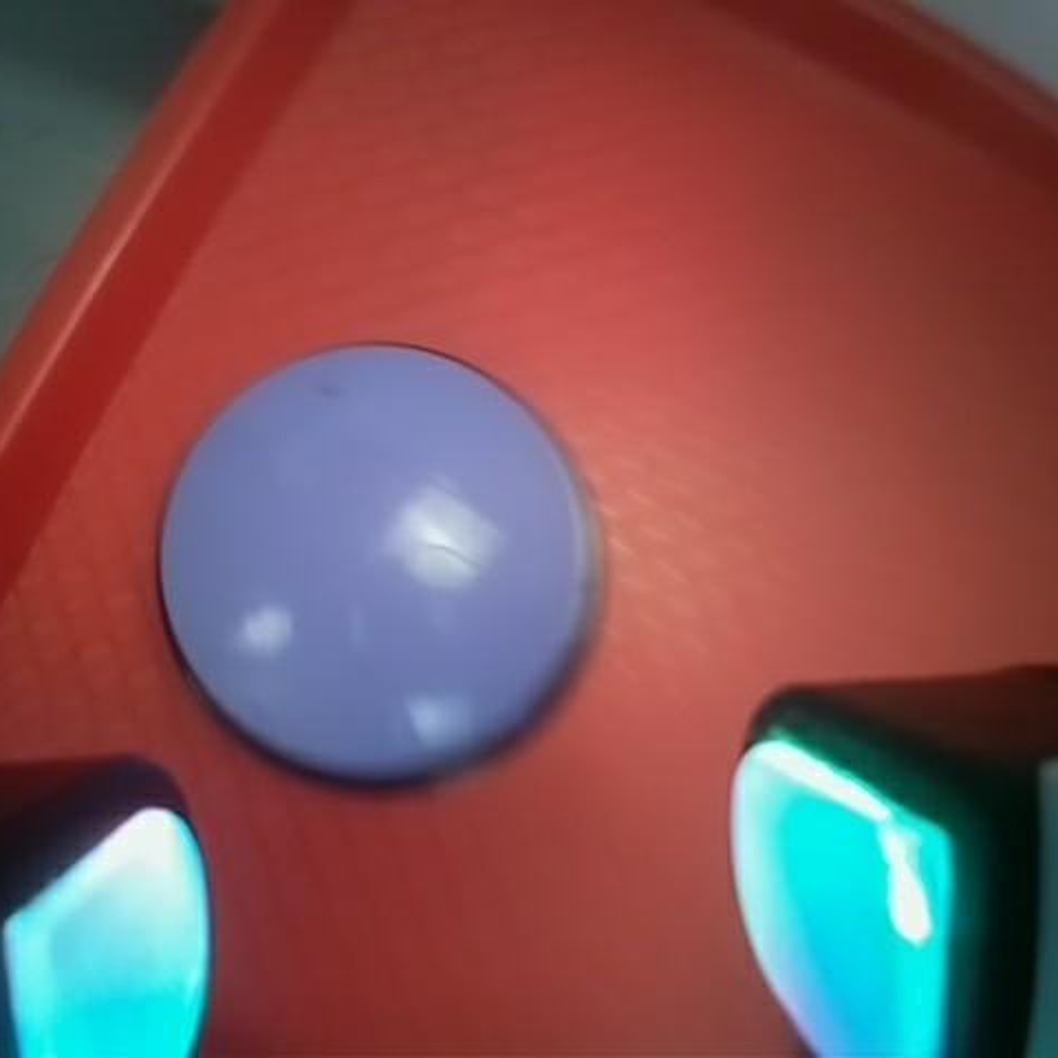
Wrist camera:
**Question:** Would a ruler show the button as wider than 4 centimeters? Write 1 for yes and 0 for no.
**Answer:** 1

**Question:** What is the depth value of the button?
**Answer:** 11.7 centimeters.

